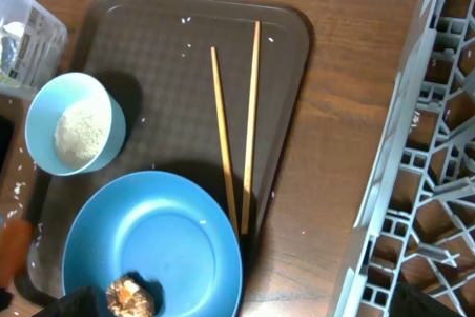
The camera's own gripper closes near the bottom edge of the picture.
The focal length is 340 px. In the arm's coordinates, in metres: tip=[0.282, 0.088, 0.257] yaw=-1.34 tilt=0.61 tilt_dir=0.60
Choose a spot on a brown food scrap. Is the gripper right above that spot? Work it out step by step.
Brown food scrap: pixel (129, 299)
Where the gripper would land: (312, 256)
Gap right in the picture ~ -0.193 m
Gap up in the picture ~ -0.049 m
Picture right, in the arm's axes = (cos(yaw), sin(yaw)) = (cos(-1.34), sin(-1.34)) = (0.229, -0.973)
Picture up, in the arm's axes = (-sin(yaw), cos(yaw)) = (0.973, 0.229)
Move = gap right * picture right + gap up * picture up = -0.193 * (0.229, -0.973) + (-0.049) * (0.973, 0.229) = (-0.092, 0.177) m
New position = tip + move = (0.282, 0.088) + (-0.092, 0.177) = (0.190, 0.265) m
Distance to move = sqrt((-0.092)**2 + 0.177**2) = 0.199 m
Lined up (within 0.02 m)? 0.199 >= 0.02, so no
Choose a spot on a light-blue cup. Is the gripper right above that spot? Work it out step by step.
Light-blue cup: pixel (74, 87)
Where the gripper would land: (312, 256)
Gap right in the picture ~ -0.276 m
Gap up in the picture ~ 0.196 m
Picture right, in the arm's axes = (cos(yaw), sin(yaw)) = (cos(-1.34), sin(-1.34)) = (0.229, -0.973)
Picture up, in the arm's axes = (-sin(yaw), cos(yaw)) = (0.973, 0.229)
Move = gap right * picture right + gap up * picture up = -0.276 * (0.229, -0.973) + 0.196 * (0.973, 0.229) = (0.128, 0.313) m
New position = tip + move = (0.282, 0.088) + (0.128, 0.313) = (0.410, 0.401) m
Distance to move = sqrt(0.128**2 + 0.313**2) = 0.338 m
Lined up (within 0.02 m)? 0.338 >= 0.02, so no
